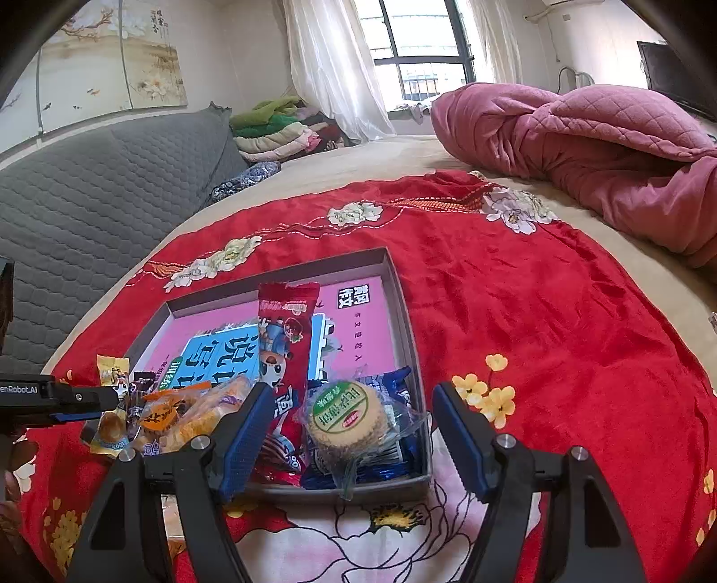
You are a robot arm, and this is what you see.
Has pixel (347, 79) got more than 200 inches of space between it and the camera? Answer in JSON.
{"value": false}
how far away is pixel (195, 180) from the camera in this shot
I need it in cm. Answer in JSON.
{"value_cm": 101.8}
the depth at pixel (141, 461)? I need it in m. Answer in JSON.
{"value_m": 0.057}
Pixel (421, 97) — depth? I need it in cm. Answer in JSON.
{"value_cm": 248.7}
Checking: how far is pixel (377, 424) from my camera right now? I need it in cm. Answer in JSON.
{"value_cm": 10.5}
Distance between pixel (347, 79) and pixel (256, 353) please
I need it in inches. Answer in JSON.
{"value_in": 104.6}
